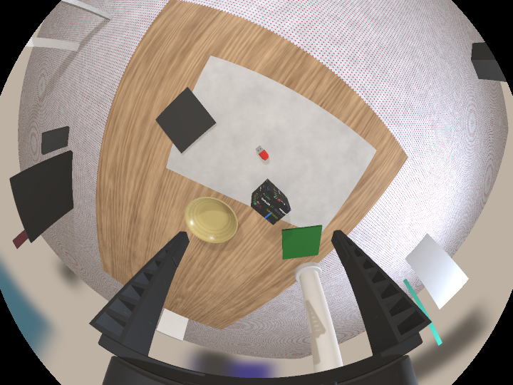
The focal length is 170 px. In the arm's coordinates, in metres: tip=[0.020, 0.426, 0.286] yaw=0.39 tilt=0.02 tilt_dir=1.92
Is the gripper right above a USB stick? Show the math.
USB stick: at (262, 152)
Where the gripper would land: (259, 154)
Offset right in the image ~ 0.007 m
Offset up in the image ~ 0.004 m
Image right, in the arm's axes = (cos(yaw), sin(yaw)) = (cos(0.39), sin(0.39)) = (0.925, 0.380)
Image up, in the arm's axes = (-sin(yaw), cos(yaw)) = (-0.380, 0.925)
Move = offset right * image right + offset up * image up = 0.007 * (0.925, 0.380) + 0.004 * (-0.380, 0.925) = (0.005, 0.006) m
Target = tip + move = (0.020, 0.426) + (0.005, 0.006) = (0.025, 0.432) m
Length of the move = sqrt(0.005**2 + 0.006**2) = 0.008 m
Lined up (within 0.02 m)? 0.008 < 0.02, so yes
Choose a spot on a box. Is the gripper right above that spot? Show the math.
Box: at (270, 202)
Where the gripper would land: (259, 154)
Offset right in the image ~ 0.021 m
Offset up in the image ~ -0.081 m
Image right, in the arm's axes = (cos(yaw), sin(yaw)) = (cos(0.39), sin(0.39)) = (0.925, 0.380)
Image up, in the arm's axes = (-sin(yaw), cos(yaw)) = (-0.380, 0.925)
Move = offset right * image right + offset up * image up = 0.021 * (0.925, 0.380) + (-0.081) * (-0.380, 0.925) = (0.050, -0.067) m
Target = tip + move = (0.020, 0.426) + (0.050, -0.067) = (0.070, 0.359) m
Length of the move = sqrt(0.050**2 + (-0.067)**2) = 0.084 m
Lined up (within 0.02 m)? 0.084 >= 0.02, so no
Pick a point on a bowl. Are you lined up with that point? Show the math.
Bowl: at (211, 219)
Where the gripper would land: (259, 154)
Offset right in the image ~ -0.123 m
Offset up in the image ~ -0.162 m
Image right, in the arm's axes = (cos(yaw), sin(yaw)) = (cos(0.39), sin(0.39)) = (0.925, 0.380)
Image up, in the arm's axes = (-sin(yaw), cos(yaw)) = (-0.380, 0.925)
Move = offset right * image right + offset up * image up = -0.123 * (0.925, 0.380) + (-0.162) * (-0.380, 0.925) = (-0.052, -0.197) m
Target = tip + move = (0.020, 0.426) + (-0.052, -0.197) = (-0.032, 0.229) m
Length of the move = sqrt((-0.052)**2 + (-0.197)**2) = 0.204 m
Lined up (within 0.02 m)? 0.204 >= 0.02, so no
